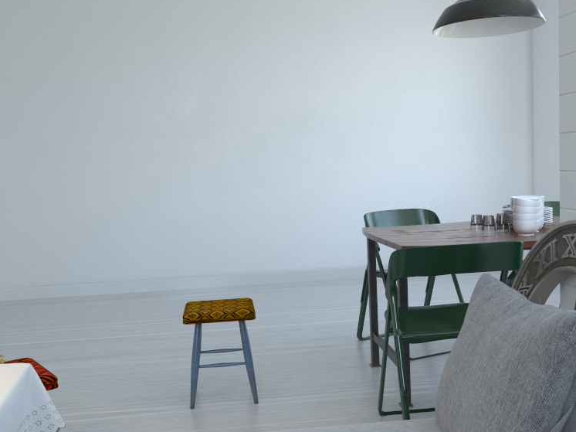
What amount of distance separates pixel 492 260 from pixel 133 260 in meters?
5.38

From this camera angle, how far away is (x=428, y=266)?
3112 millimetres

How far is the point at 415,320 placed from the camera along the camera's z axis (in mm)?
3452

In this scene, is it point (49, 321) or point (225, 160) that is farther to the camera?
point (225, 160)

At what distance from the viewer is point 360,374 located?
443cm

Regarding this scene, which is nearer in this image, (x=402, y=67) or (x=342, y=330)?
(x=342, y=330)

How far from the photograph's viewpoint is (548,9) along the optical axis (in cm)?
759

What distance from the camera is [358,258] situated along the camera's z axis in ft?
26.4

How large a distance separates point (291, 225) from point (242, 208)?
60cm

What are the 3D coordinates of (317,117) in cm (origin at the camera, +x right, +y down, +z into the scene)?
(34, -113, 787)

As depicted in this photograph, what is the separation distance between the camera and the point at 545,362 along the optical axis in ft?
5.58

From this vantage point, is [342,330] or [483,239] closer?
[483,239]

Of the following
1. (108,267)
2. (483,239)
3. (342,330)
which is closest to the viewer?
(483,239)

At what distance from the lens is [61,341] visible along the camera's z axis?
18.6 feet

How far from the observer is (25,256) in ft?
25.1

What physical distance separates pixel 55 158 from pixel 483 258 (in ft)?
18.9

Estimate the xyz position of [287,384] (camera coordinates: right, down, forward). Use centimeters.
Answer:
(0, 106, 430)

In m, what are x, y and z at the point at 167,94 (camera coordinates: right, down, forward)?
(-1.34, -1.35, 7.69)

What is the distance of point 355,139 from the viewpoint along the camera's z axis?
312 inches

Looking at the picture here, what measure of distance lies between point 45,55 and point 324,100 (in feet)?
10.2

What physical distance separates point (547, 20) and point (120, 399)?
20.2 ft

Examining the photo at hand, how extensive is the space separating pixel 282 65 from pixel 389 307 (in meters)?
4.98

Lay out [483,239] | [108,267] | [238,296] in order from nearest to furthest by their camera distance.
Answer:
[483,239] → [238,296] → [108,267]
